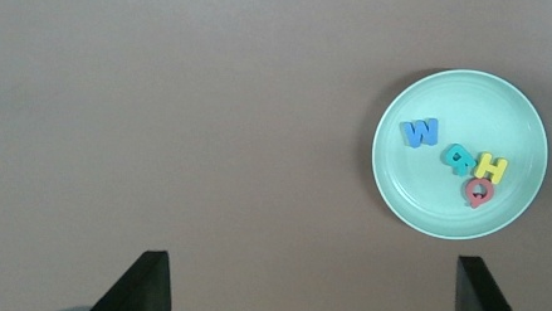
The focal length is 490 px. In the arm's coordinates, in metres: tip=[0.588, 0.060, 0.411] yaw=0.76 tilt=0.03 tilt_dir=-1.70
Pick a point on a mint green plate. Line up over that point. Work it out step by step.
Mint green plate: at (482, 112)
Where the gripper would land: (346, 109)
Gap right in the image ≈ 0.159 m
Gap up in the image ≈ -0.004 m
Image right, in the arm's axes = (cos(yaw), sin(yaw)) = (cos(0.76), sin(0.76)) = (0.725, 0.689)
Image up, in the arm's axes = (-sin(yaw), cos(yaw)) = (-0.689, 0.725)
Move = gap right × image right + gap up × image up = 0.159 × (0.725, 0.689) + (-0.004) × (-0.689, 0.725) = (0.118, 0.107) m
New position = tip + move = (0.588, 0.060) + (0.118, 0.107) = (0.706, 0.167) m
Length of the move = √(0.118² + 0.107²) = 0.159 m
Already lined up (within 0.02 m)? 0.159 ≥ 0.02, so no
